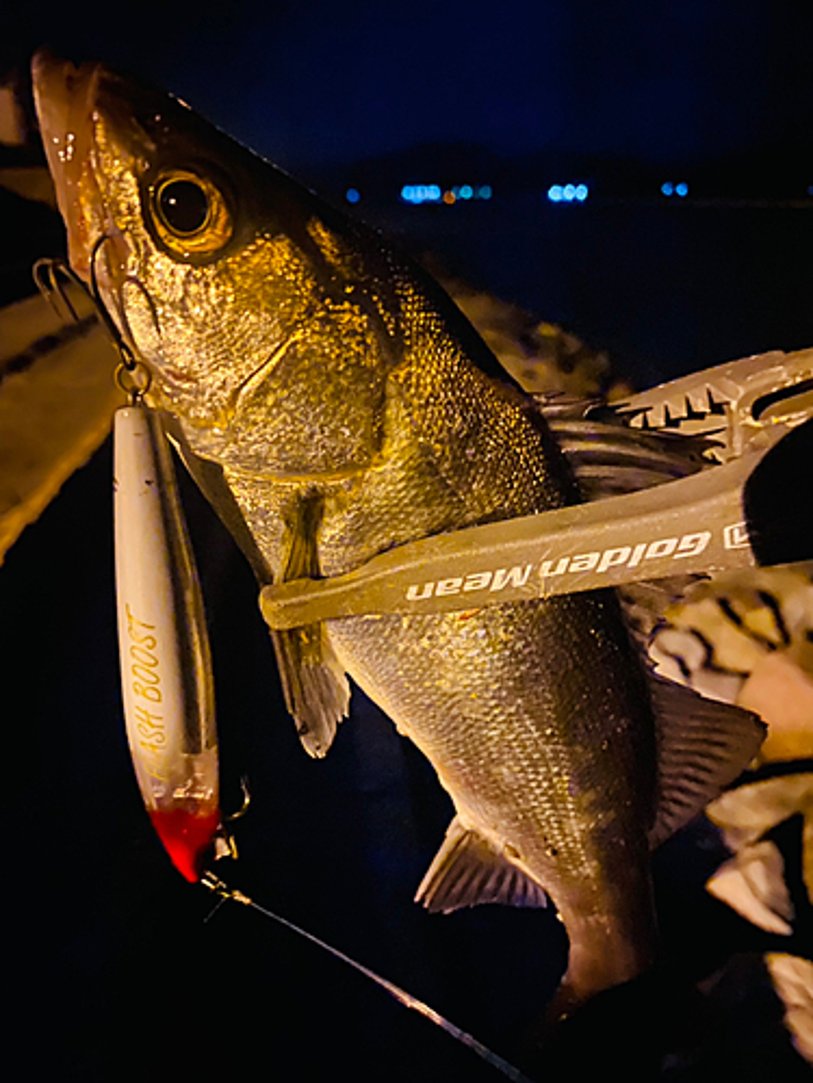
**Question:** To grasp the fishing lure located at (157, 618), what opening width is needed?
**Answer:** 1.7 centimetres

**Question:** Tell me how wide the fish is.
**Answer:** 7.1 centimetres

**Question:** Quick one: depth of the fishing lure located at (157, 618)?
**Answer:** 13.9 centimetres

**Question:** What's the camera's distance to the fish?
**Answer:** 15.1 centimetres

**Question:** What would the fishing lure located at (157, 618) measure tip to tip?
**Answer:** 13.1 centimetres

